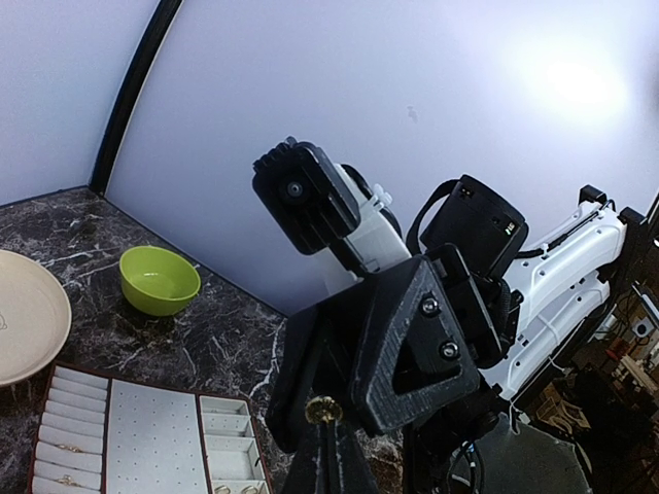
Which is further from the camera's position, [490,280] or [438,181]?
[438,181]

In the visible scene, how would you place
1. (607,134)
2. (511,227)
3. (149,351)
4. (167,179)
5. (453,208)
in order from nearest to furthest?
(511,227), (453,208), (149,351), (607,134), (167,179)

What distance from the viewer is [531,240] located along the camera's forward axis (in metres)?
0.540

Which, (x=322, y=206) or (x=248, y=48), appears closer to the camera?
(x=322, y=206)

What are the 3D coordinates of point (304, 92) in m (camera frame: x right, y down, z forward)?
(-0.027, -0.260, 0.548)

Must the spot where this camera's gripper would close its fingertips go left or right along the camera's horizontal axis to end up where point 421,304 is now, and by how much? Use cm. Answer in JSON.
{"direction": "right", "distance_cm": 3.9}

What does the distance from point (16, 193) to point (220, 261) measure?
1.353 ft

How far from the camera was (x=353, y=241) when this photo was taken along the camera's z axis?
18.1cm

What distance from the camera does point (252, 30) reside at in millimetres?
531

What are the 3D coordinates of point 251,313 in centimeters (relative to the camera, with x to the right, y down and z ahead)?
(-10.9, 10.2, 54.4)

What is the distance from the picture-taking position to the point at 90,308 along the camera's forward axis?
14.49 inches

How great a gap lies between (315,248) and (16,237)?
0.474 m

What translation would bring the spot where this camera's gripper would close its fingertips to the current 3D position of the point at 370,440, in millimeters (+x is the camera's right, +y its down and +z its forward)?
(63, 200, 324)

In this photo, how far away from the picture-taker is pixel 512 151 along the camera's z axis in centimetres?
51.0

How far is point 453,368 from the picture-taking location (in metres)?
0.135

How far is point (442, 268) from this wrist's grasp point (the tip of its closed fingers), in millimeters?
104

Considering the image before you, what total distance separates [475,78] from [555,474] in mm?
761

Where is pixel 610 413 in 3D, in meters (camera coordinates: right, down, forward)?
(2.454, 1.395, 2.061)

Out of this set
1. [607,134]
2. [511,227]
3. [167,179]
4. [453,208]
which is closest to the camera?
[511,227]

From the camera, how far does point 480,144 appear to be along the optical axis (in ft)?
1.700

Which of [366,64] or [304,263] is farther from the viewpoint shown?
[304,263]

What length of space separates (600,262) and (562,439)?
0.633 meters

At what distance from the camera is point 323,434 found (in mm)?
81

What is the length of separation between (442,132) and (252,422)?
49.3 centimetres

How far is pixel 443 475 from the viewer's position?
39.0 centimetres

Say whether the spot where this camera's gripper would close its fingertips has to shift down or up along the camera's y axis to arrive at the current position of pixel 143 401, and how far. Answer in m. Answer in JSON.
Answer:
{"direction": "down", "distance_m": 0.092}

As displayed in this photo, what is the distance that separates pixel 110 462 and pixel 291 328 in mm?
214
